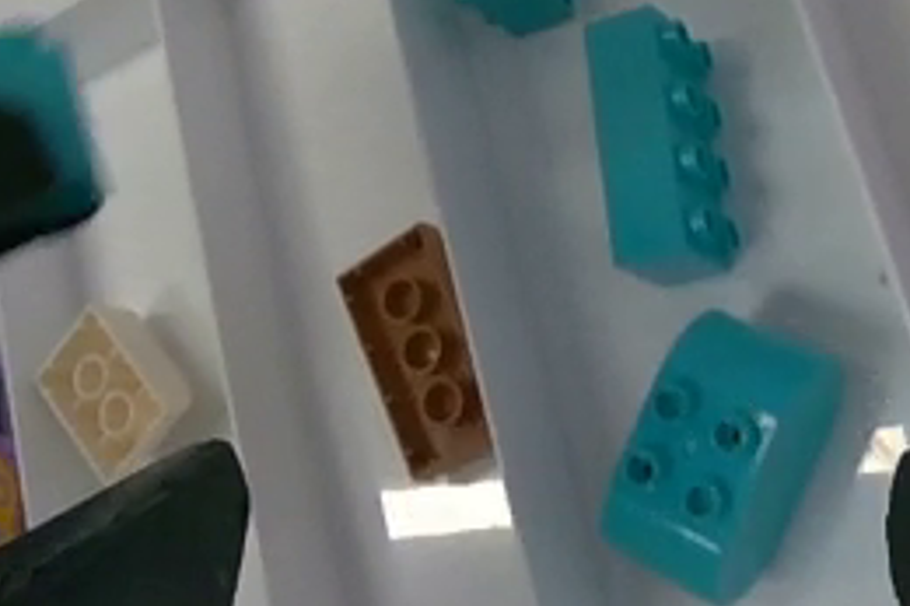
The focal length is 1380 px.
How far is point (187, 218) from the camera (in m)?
0.428
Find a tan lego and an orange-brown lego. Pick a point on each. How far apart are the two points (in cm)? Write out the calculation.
Tan lego: at (110, 383), depth ~ 40.4 cm
Orange-brown lego: at (414, 348), depth ~ 37.5 cm
Difference in the image plane ~ 9.5 cm
Depth difference = 40.4 - 37.5 = 2.9 cm
Total distance = sqrt(difference in the image plane**2 + depth difference**2) = sqrt(9.5**2 + 2.9**2) = 9.9 cm
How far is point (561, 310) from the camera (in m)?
0.367
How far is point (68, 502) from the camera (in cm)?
41.0
